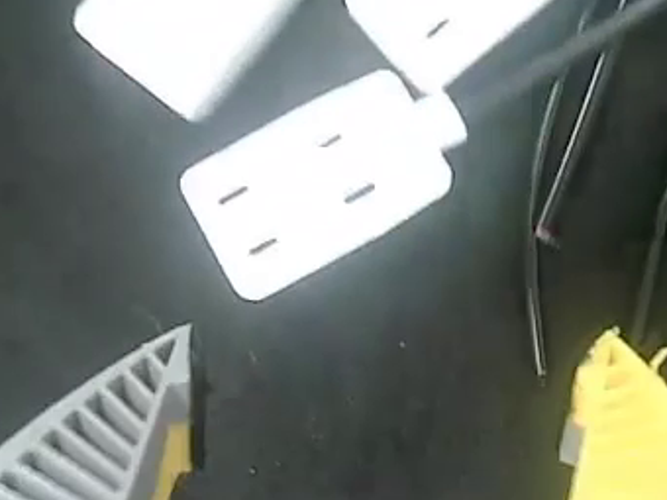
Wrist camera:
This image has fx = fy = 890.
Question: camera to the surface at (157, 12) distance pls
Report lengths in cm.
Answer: 17.1 cm

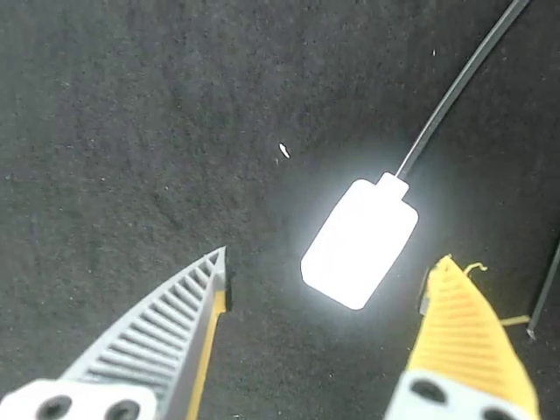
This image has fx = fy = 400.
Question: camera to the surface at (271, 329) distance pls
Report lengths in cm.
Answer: 18.9 cm

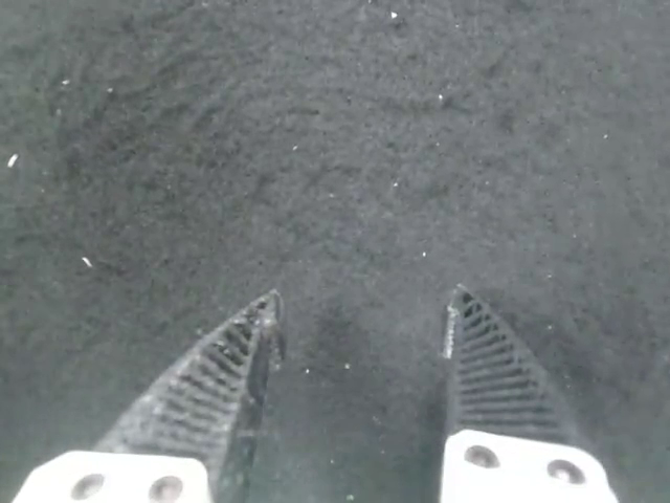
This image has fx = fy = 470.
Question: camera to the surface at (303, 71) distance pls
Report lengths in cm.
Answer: 15.4 cm

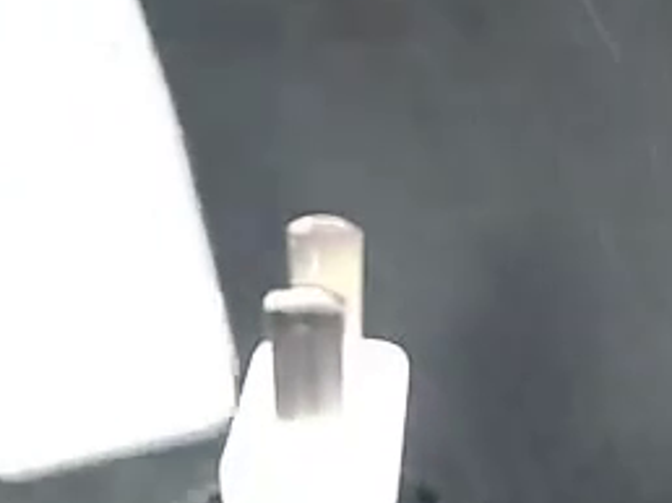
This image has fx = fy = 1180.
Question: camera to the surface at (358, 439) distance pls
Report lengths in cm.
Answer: 11.9 cm

